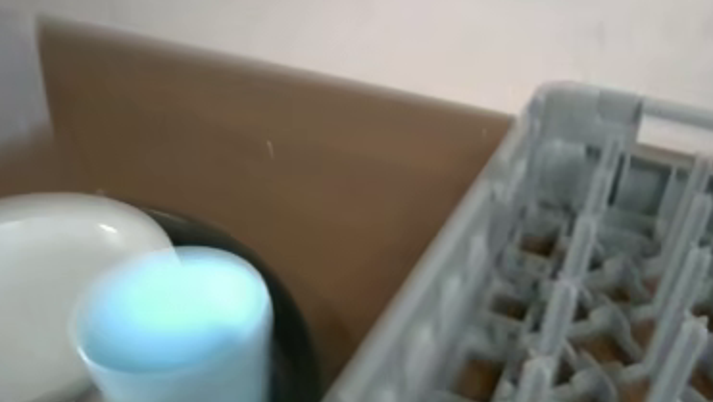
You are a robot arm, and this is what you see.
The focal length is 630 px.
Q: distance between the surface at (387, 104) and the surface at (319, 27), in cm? About 12 centimeters
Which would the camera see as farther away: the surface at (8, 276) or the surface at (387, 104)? The surface at (387, 104)
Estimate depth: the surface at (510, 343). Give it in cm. About 34 centimeters
